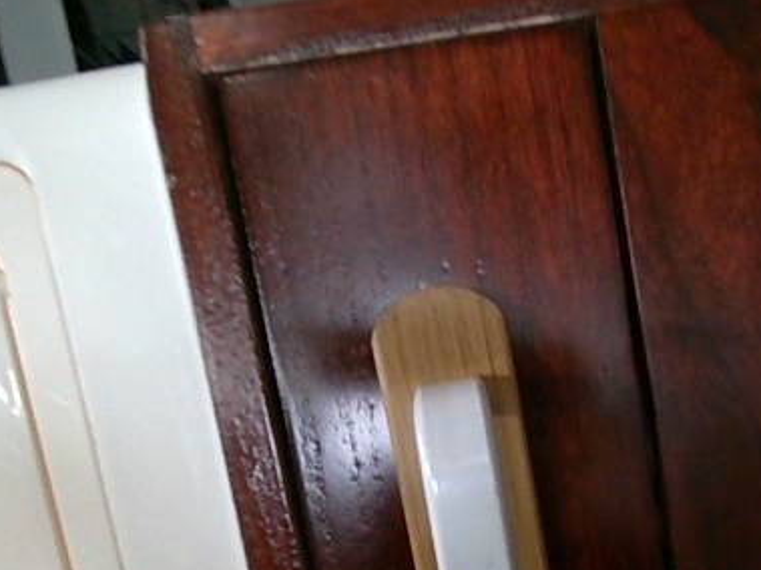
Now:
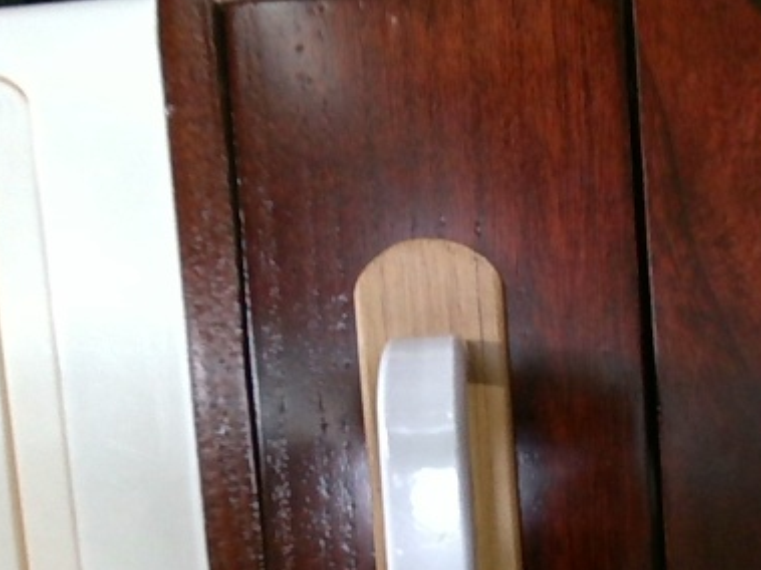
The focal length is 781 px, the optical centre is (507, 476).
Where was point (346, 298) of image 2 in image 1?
[363, 346]
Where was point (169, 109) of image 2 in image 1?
[170, 179]
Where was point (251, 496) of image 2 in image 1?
[289, 535]
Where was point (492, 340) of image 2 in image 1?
[503, 373]
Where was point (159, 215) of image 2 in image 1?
[172, 281]
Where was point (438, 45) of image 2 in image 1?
[421, 98]
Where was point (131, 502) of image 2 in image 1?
[176, 551]
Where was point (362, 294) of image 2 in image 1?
[380, 343]
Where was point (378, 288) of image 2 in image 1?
[394, 336]
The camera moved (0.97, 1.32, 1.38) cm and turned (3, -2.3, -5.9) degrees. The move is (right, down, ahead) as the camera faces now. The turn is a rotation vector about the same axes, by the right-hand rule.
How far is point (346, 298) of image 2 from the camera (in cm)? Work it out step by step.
Match in image 1: (363, 346)
Lens distortion: small
Without the rotation = (363, 346) rotated by (-3, 2.3, 5.9) degrees = (408, 376)
Disparity in y = 376 - 298 = 78 px
Pixels from centre = 376 - 476 = -100 px
Depth = (focal length * move down - pixels from centre * move ahead) / disparity = (781 * 1.32 - (-100) * 1.38) / 78 = (1030.92 - (-138)) / 78 = 1168.92 / 78 = 15.0 cm
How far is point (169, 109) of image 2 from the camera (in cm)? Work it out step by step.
Match in image 1: (170, 179)
Lens distortion: small
Without the rotation = (170, 179) rotated by (-3, 2.3, 5.9) degrees = (241, 199)
Disparity in y = 199 - 109 = 90 px
Pixels from centre = 199 - 476 = -277 px
Depth = (focal length * move down - pixels from centre * move ahead) / disparity = (781 * 1.32 - (-277) * 1.38) / 90 = (1030.92 - (-382.26)) / 90 = 1413.18 / 90 = 15.7 cm
